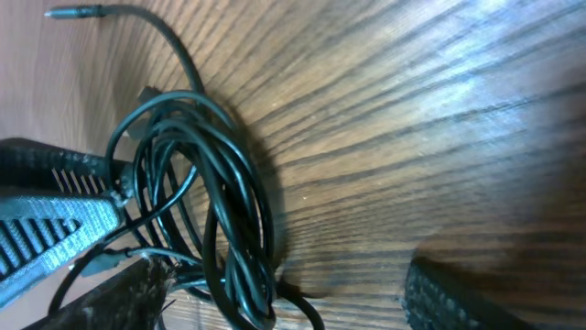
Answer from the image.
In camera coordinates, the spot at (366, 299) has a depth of 11.2 centimetres.
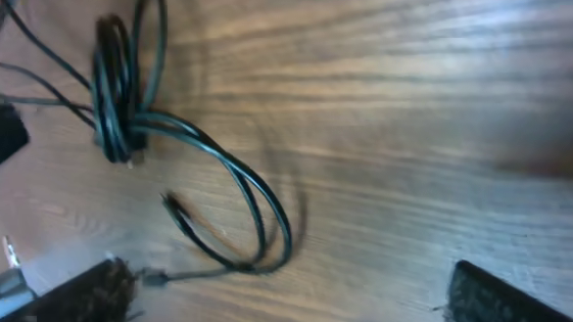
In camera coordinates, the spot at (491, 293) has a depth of 7.4 centimetres.
